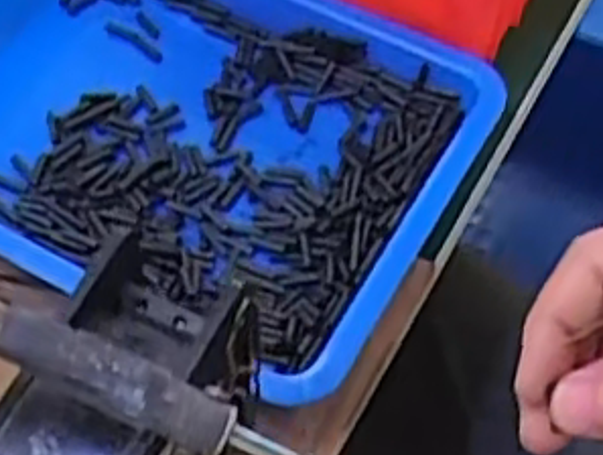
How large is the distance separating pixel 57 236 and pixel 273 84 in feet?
0.38

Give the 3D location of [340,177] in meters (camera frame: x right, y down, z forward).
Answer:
(0.015, -0.020, 0.456)

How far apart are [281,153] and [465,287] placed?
0.601 feet

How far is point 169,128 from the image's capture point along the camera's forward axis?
0.47 m

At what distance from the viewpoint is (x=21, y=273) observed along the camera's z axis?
411mm

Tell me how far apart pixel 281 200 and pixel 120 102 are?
0.08 meters

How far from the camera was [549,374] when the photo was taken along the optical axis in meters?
0.35

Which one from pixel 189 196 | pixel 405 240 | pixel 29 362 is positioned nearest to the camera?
pixel 29 362

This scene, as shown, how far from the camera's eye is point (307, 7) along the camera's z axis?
1.602 ft

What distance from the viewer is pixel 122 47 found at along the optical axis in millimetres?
501

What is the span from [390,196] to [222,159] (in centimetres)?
7.0

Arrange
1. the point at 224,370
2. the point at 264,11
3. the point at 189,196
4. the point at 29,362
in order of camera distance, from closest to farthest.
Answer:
the point at 29,362 < the point at 224,370 < the point at 189,196 < the point at 264,11

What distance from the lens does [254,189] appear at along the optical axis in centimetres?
45.2

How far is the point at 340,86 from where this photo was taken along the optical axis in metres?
0.48

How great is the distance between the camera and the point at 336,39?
0.48m

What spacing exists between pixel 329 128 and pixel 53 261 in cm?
13.0

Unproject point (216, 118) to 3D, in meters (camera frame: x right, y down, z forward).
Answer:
(-0.035, -0.045, 0.478)

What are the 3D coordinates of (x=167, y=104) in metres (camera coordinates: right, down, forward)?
(-0.056, -0.051, 0.478)

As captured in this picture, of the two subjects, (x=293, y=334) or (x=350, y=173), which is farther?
(x=350, y=173)

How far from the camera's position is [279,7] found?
1.625 feet

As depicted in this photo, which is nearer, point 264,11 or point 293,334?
point 293,334

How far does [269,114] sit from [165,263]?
0.283 ft

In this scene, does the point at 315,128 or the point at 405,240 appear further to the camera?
the point at 315,128
